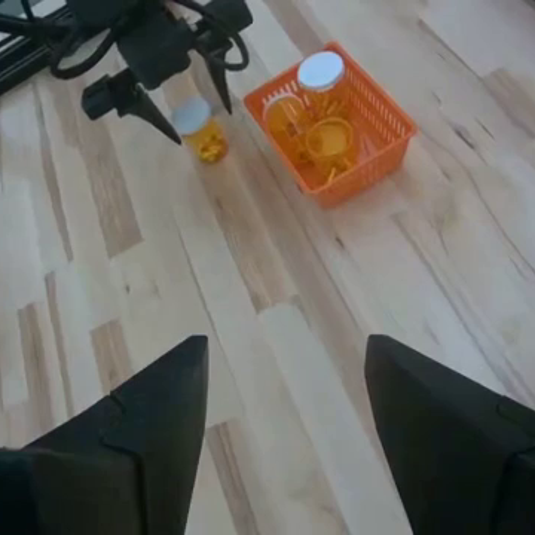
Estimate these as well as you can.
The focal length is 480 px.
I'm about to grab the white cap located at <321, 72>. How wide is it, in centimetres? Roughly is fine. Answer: roughly 5 cm
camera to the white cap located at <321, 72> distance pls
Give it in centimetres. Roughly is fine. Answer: roughly 46 cm
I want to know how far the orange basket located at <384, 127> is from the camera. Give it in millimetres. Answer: roughly 473 mm
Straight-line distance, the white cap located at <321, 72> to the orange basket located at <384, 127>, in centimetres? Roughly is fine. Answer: roughly 8 cm
